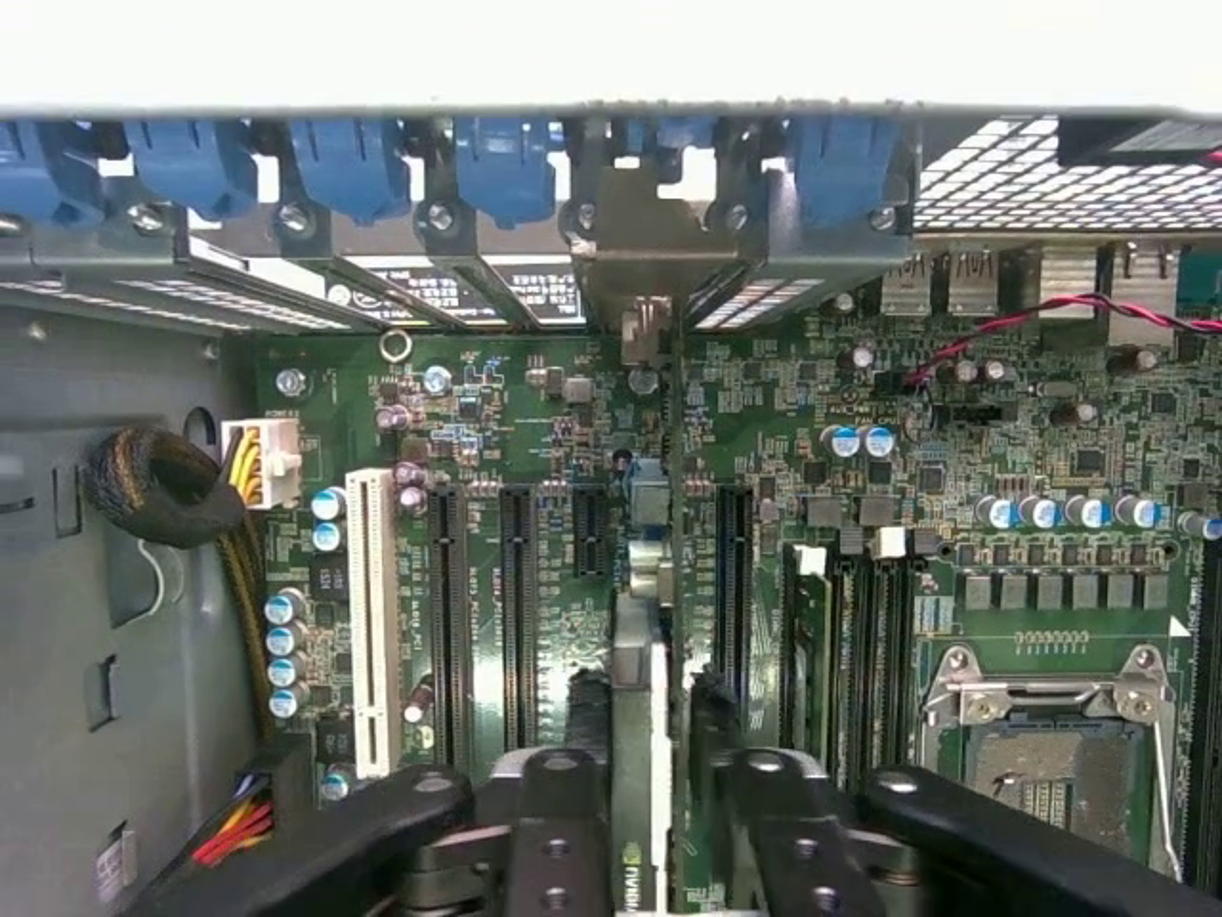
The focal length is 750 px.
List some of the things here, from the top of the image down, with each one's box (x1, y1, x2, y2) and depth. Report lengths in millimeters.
1. blue plastic clip: [789, 115, 899, 227]; 90 mm
2. blue plastic clip: [290, 118, 411, 225]; 90 mm
3. blue plastic clip: [454, 118, 556, 229]; 91 mm
4. blue plastic clip: [124, 120, 258, 220]; 91 mm
5. blue plastic clip: [0, 120, 105, 227]; 91 mm
6. cylindrical capacitor: [821, 426, 861, 458]; 210 mm
7. white expansion slot: [346, 468, 401, 779]; 204 mm
8. black memory slot: [500, 485, 538, 751]; 216 mm
9. black memory slot: [714, 485, 754, 705]; 214 mm
10. black memory slot: [428, 487, 474, 770]; 218 mm
11. cylindrical capacitor: [309, 487, 346, 522]; 209 mm
12. cylindrical capacitor: [1113, 495, 1157, 529]; 211 mm
13. cylindrical capacitor: [1064, 495, 1107, 529]; 211 mm
14. cylindrical capacitor: [1018, 495, 1058, 529]; 212 mm
15. cylindrical capacitor: [976, 495, 1016, 529]; 212 mm
16. cylindrical capacitor: [1178, 512, 1222, 541]; 216 mm
17. cylindrical capacitor: [263, 586, 306, 625]; 211 mm
18. cylindrical capacitor: [265, 621, 306, 657]; 212 mm
19. cylindrical capacitor: [403, 674, 433, 724]; 214 mm
20. cylindrical capacitor: [269, 682, 309, 718]; 213 mm

